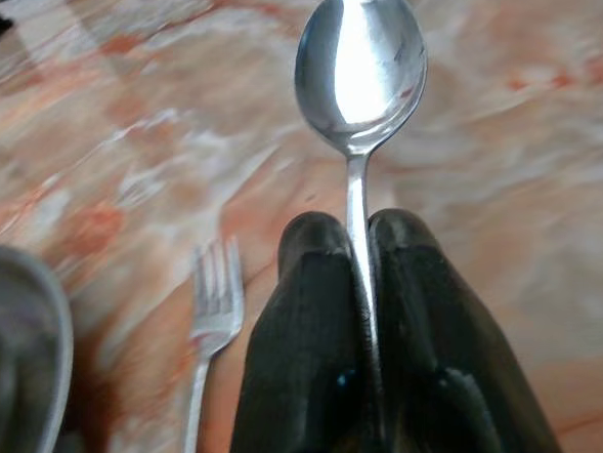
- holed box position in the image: not found
